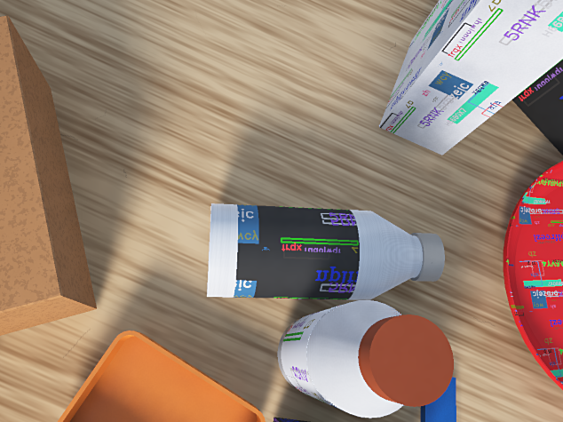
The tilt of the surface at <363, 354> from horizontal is 88°.
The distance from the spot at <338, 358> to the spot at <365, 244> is 9.7 centimetres.
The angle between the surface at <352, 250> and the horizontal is 5°.
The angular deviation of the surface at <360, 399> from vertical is 20°.
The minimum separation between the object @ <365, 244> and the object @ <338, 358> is 0.8 centimetres.
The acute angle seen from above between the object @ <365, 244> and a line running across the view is 0°.
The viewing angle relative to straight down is 18°.
